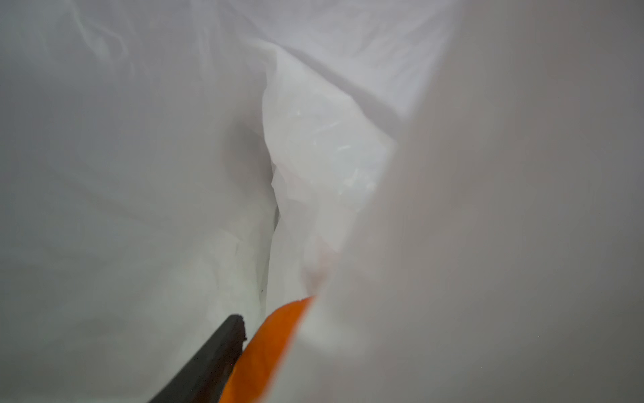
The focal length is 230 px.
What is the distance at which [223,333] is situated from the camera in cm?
7.8

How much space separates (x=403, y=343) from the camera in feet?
0.27

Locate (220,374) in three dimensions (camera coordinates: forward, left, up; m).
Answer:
(0.068, 0.030, -0.051)

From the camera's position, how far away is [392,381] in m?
0.08

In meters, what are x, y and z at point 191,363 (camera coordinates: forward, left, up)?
(0.066, 0.037, -0.046)

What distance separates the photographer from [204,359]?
6.8 centimetres

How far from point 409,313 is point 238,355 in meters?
0.07

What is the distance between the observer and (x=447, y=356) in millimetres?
99

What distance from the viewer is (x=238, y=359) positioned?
0.08 m

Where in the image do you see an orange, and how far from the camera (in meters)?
[272, 348], 0.057 meters

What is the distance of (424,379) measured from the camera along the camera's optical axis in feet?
0.21

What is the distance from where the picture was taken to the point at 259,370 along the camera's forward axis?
0.212 feet
